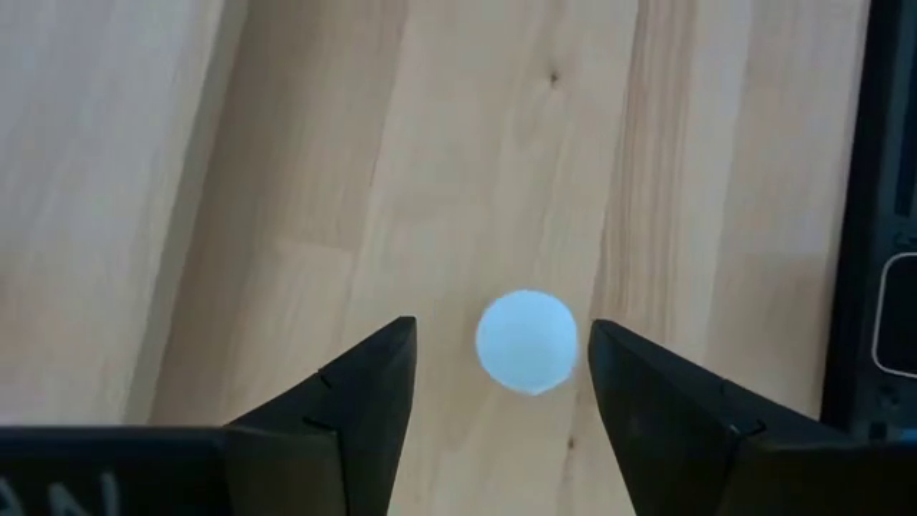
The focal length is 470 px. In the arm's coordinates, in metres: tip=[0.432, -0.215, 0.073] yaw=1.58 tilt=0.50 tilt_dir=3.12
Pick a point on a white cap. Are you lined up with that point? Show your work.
White cap: at (526, 327)
Going straight down, the gripper lands at: (500, 342)
Gap right in the picture ≈ 0.007 m
Gap up in the picture ≈ 0.004 m
Picture right, in the arm's axes = (cos(yaw), sin(yaw)) = (cos(1.58), sin(1.58)) = (-0.009, 1.000)
Picture up, in the arm's axes = (-sin(yaw), cos(yaw)) = (-1.000, -0.009)
Move = gap right · picture right + gap up · picture up = 0.007 · (-0.009, 1.000) + 0.004 · (-1.000, -0.009) = (-0.004, 0.007) m
New position = tip + move = (0.432, -0.215) + (-0.004, 0.007) = (0.428, -0.208) m
Distance to move = √((-0.004)² + 0.007²) = 0.008 m
Lined up (within 0.02 m)? 0.008 < 0.02, so yes
